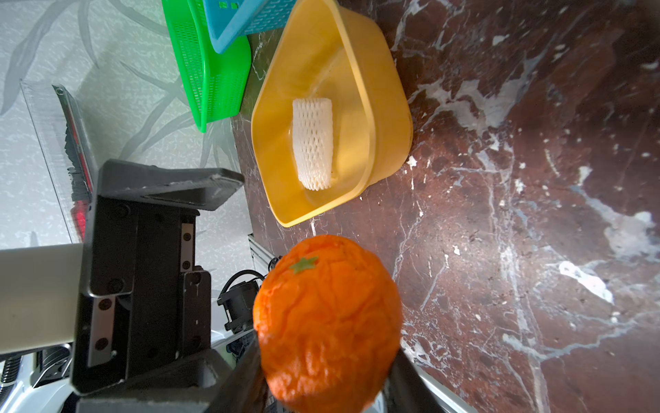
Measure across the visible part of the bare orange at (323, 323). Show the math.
Real size ~ 5.0 cm
Opposite edges: (253, 323), (402, 323)
Size in pixels = 402 - 253 = 149 px
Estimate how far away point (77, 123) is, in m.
0.487
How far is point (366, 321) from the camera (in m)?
0.071
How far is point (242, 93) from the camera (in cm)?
51.4
